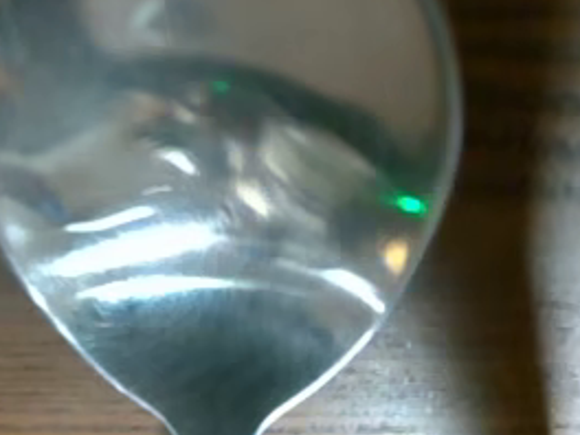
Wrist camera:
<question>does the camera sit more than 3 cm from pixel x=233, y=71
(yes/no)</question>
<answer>Yes</answer>
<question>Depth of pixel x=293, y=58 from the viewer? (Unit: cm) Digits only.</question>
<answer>6.3</answer>
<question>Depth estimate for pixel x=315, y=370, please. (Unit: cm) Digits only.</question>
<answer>8.1</answer>
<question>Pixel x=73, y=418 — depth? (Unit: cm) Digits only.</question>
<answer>8.8</answer>
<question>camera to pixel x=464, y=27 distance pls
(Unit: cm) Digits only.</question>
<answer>6.8</answer>
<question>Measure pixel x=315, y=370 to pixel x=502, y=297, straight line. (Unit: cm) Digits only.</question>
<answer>2.3</answer>
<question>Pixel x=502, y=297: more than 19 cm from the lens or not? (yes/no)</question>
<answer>No</answer>
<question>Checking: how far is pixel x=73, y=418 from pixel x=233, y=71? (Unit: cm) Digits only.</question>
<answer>5.2</answer>
